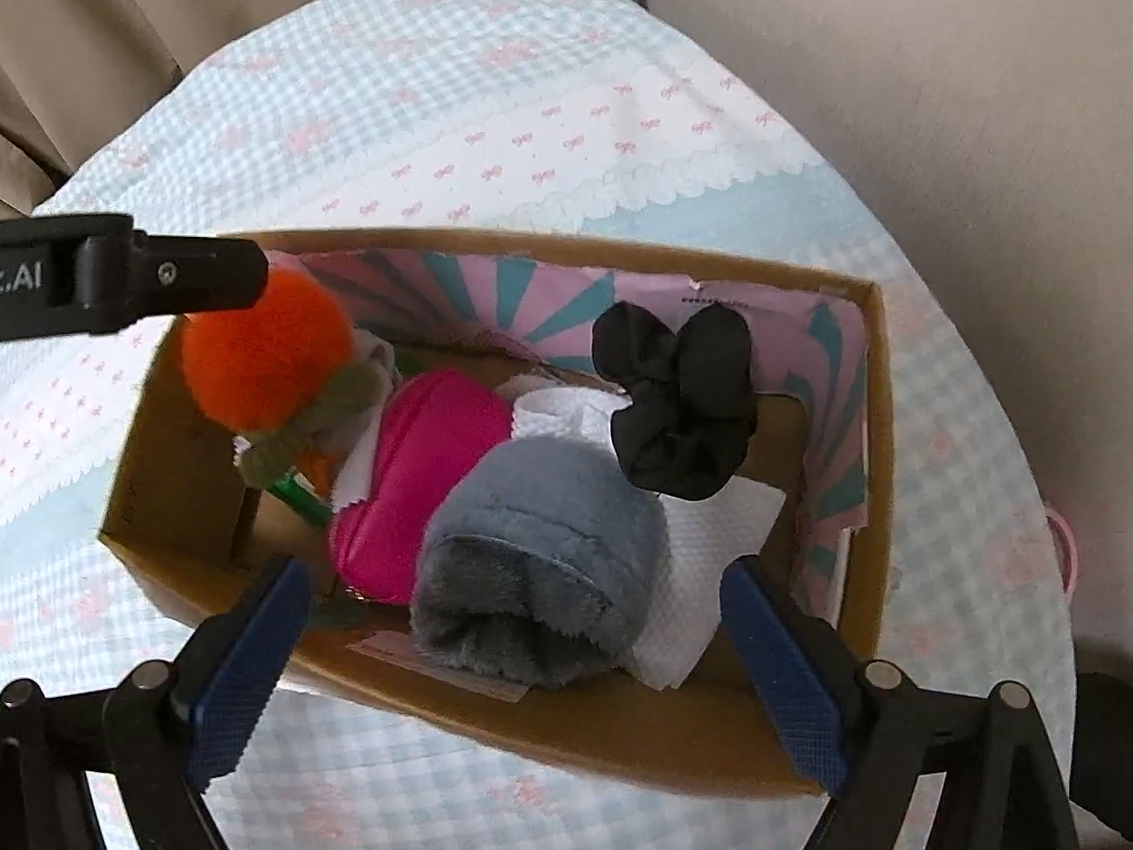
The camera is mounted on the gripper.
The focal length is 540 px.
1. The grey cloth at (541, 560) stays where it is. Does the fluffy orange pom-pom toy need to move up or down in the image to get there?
Down.
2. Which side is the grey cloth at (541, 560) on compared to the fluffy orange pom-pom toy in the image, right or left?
Right.
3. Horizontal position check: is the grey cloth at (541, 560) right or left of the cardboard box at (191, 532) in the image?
Right.
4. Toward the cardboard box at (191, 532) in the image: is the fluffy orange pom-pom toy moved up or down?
Down.
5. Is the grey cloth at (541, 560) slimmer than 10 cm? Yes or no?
Yes.
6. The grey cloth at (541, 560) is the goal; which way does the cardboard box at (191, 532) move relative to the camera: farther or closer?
Closer.
